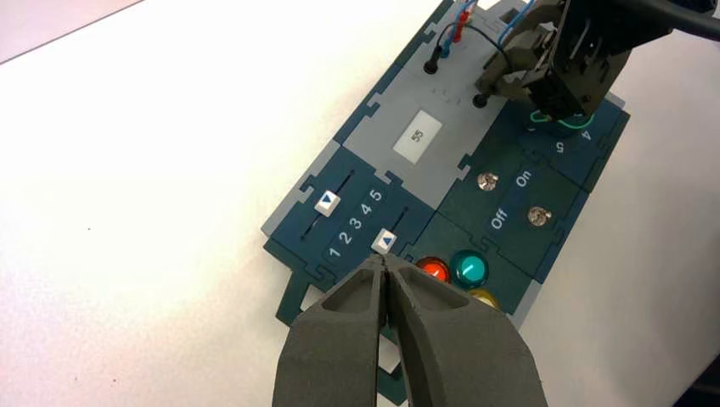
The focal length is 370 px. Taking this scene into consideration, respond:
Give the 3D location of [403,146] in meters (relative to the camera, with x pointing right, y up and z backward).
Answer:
(0.040, 0.053, -0.330)

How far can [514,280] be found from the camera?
1.019 feet

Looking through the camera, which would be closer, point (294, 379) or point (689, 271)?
point (294, 379)

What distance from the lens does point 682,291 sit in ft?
1.373

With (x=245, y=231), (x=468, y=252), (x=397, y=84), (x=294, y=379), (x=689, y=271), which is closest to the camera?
(x=294, y=379)

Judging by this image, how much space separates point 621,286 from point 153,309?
501 mm

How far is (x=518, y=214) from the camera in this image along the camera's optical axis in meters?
0.325

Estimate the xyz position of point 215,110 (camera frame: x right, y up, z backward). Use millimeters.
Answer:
(-161, 106, -411)

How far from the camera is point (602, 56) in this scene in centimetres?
23.8

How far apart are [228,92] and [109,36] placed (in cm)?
15.5

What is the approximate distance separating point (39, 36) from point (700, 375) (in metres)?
0.817

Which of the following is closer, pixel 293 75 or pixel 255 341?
pixel 255 341

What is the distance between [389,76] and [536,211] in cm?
18.2

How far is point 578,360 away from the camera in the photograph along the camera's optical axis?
388 mm

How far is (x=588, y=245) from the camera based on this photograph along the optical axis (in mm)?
419

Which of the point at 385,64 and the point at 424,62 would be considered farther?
the point at 385,64

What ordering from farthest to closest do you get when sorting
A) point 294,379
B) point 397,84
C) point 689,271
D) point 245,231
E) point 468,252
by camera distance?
point 689,271 > point 245,231 > point 397,84 > point 468,252 > point 294,379

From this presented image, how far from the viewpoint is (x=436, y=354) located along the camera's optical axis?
0.073 m

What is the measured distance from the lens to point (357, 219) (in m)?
0.309

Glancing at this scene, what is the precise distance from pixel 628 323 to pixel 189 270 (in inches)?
18.70

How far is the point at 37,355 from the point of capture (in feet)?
1.110

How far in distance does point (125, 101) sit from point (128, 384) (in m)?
0.293

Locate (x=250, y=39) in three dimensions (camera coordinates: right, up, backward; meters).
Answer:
(-0.129, 0.198, -0.437)
